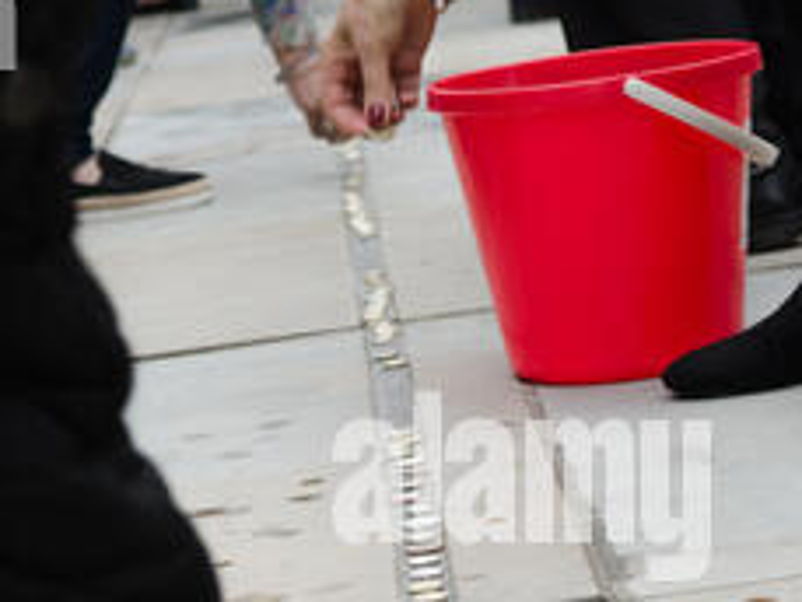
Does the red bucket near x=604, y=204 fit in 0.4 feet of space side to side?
No.

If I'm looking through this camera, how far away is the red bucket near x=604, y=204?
9.3 feet.

